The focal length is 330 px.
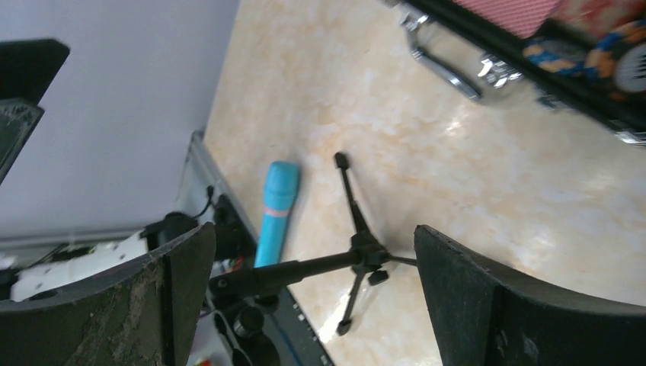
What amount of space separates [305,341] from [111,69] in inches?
22.78

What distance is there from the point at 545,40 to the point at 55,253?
924mm

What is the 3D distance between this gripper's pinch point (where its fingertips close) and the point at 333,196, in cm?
26.5

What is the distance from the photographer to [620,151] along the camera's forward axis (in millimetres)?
210

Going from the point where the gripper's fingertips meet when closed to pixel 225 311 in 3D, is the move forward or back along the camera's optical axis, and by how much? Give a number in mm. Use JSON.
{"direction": "forward", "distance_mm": 69}

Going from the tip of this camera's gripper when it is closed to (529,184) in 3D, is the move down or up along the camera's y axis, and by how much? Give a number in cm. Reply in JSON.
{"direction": "up", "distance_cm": 2.1}

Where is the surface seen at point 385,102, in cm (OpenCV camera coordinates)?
(6.7, -8.8, 35.0)

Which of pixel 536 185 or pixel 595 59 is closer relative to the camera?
pixel 595 59

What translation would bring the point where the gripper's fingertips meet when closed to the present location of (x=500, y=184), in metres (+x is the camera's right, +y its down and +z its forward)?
(0.147, -0.021, 0.115)

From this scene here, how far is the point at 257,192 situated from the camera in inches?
21.70

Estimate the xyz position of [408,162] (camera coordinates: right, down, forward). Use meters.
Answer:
(0.085, -0.023, 0.329)

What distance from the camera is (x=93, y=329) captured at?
0.068 metres

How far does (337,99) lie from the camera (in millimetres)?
405

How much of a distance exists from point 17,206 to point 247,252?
497mm

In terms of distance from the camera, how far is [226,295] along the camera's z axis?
227mm

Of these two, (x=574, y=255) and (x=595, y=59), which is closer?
(x=595, y=59)

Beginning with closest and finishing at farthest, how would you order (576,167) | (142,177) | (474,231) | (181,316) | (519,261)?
(181,316) → (576,167) → (519,261) → (474,231) → (142,177)

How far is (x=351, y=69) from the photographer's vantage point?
386mm

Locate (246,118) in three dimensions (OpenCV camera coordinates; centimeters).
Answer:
(-13.4, -11.7, 57.7)

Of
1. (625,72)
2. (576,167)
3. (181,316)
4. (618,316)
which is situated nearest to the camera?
(618,316)

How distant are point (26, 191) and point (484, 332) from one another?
0.841m

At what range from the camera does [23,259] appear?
69.2 centimetres

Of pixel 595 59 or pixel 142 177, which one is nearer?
pixel 595 59

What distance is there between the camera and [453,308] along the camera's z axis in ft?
0.347

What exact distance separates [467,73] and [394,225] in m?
0.159

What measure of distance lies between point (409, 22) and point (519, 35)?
9.2 centimetres

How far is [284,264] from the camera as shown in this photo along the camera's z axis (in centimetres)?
26.9
